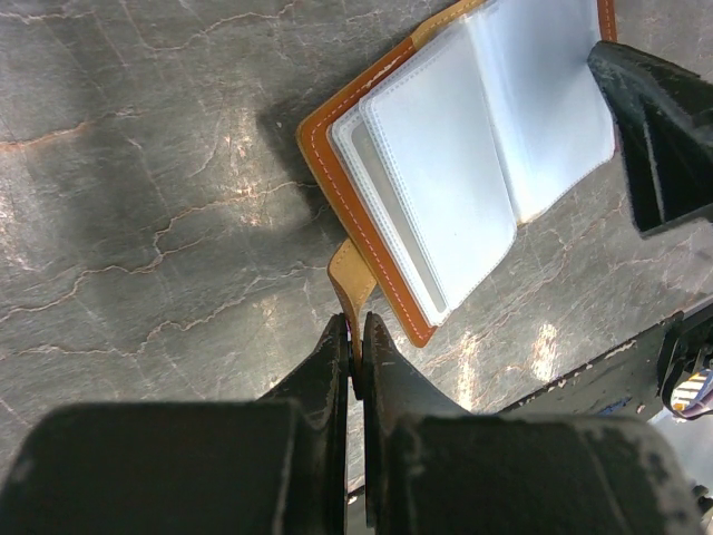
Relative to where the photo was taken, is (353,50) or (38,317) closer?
(38,317)

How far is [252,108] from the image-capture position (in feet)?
0.441

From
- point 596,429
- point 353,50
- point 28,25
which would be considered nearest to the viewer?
point 596,429

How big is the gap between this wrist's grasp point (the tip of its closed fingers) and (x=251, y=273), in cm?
4.1

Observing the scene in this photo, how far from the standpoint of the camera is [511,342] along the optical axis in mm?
254

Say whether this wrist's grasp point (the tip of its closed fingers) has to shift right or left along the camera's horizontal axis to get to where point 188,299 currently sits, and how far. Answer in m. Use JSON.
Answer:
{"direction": "left", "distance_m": 0.056}

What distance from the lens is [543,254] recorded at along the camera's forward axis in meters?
0.242

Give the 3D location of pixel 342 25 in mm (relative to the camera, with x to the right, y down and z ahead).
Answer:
(-7, -79, 141)

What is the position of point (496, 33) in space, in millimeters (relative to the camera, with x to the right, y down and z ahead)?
(49, -87, 160)

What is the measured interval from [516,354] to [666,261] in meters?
0.170

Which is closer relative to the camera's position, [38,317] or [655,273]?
[38,317]

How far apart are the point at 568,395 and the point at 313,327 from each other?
9.06 inches

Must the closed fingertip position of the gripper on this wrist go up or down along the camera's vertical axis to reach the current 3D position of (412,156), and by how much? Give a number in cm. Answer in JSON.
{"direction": "up", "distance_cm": 5.7}

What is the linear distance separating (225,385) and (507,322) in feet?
0.516

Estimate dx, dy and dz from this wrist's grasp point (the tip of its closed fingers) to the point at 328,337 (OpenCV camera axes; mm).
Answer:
(-8, -1, -29)

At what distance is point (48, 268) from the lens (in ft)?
0.393

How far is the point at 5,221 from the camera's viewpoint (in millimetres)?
111

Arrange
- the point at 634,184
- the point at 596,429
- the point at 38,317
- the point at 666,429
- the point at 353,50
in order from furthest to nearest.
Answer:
the point at 666,429 > the point at 634,184 > the point at 353,50 > the point at 38,317 > the point at 596,429

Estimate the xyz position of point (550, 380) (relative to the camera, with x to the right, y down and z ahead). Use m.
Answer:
(0.128, 0.076, 0.296)

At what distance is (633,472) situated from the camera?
3.0 cm

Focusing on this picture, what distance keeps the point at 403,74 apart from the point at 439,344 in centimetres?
13.2

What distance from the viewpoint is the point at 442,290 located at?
6.83 inches

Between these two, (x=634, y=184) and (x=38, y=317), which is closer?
(x=38, y=317)

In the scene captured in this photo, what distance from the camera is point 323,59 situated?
14.1 centimetres

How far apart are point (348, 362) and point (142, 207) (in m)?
0.077

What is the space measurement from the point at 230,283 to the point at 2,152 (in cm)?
7.0

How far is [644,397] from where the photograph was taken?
0.401 m
